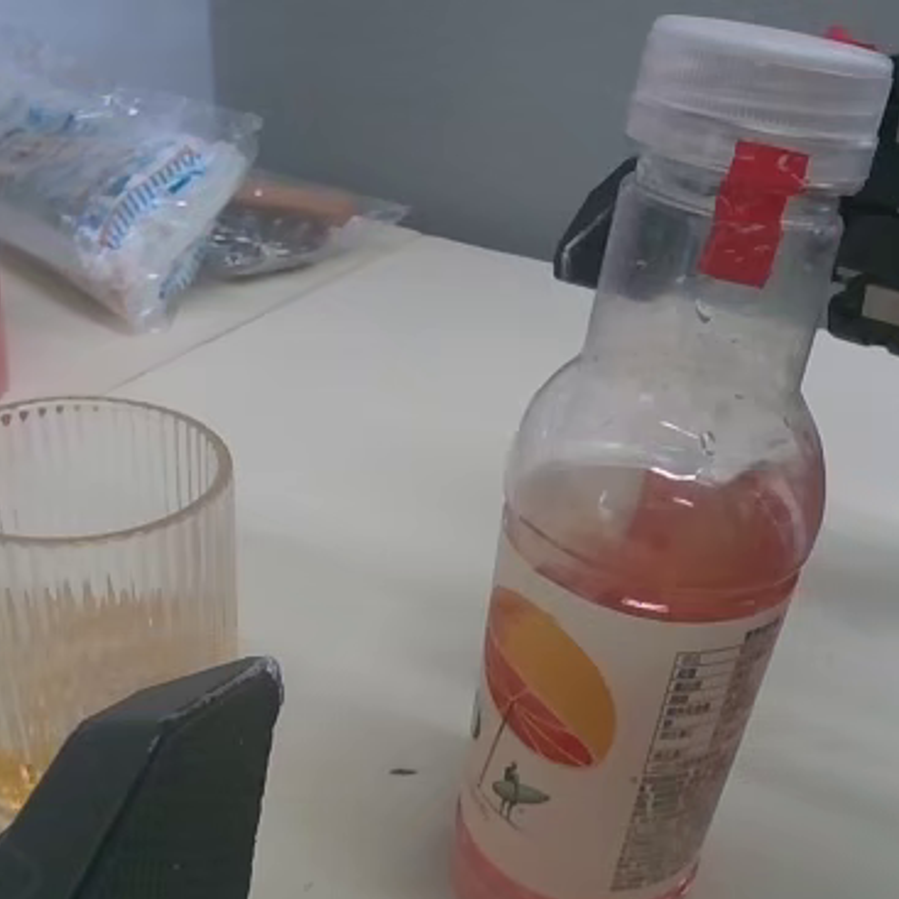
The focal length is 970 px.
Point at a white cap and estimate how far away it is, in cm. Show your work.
Location: (723, 84)
Opposite edges: (641, 78), (879, 125)
Size in the image = sqrt((879 - 641)**2 + (125 - 78)**2) = 243 px
Physical size ~ 3.8 cm
Distance = focal length * physical size / size in the image = 970 * 3.8 / 243 = 15.2 cm
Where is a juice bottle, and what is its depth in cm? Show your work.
Location: (662, 508)
Opposite edges: (507, 474), (819, 522)
Size in the image = sqrt((819 - 507)**2 + (522 - 474)**2) = 316 px
Physical size ~ 5.9 cm
Distance = focal length * physical size / size in the image = 970 * 5.9 / 316 = 18.1 cm
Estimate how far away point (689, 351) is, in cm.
16.8
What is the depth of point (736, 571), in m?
0.17
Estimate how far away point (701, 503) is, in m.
0.17
